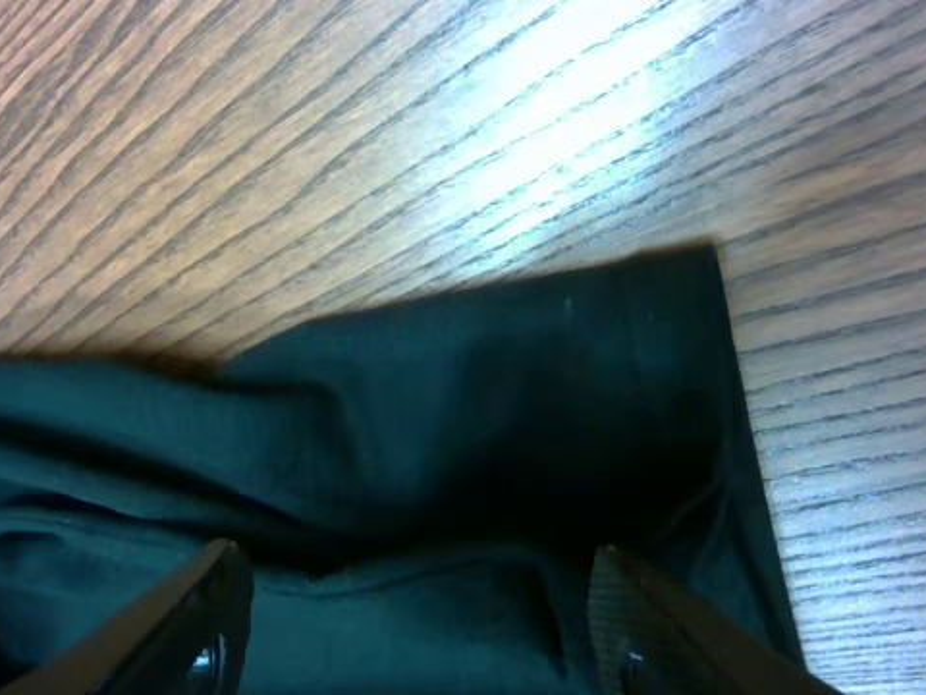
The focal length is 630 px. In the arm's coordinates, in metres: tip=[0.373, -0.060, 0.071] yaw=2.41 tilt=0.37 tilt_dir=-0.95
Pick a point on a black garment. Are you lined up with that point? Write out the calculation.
Black garment: at (460, 435)
Spot straight below the gripper: (523, 385)
Gap right in the image ≈ -0.017 m
Gap up in the image ≈ -0.018 m
Image right, in the arm's axes = (cos(yaw), sin(yaw)) = (cos(2.41), sin(2.41)) = (-0.744, 0.668)
Image up, in the arm's axes = (-sin(yaw), cos(yaw)) = (-0.668, -0.744)
Move = gap right × image right + gap up × image up = -0.017 × (-0.744, 0.668) + (-0.018) × (-0.668, -0.744) = (0.025, 0.002) m
Target = tip + move = (0.373, -0.060) + (0.025, 0.002) = (0.398, -0.058) m
Length of the move = √(0.025² + 0.002²) = 0.025 m
Lined up (within 0.02 m)? 0.025 ≥ 0.02, so no
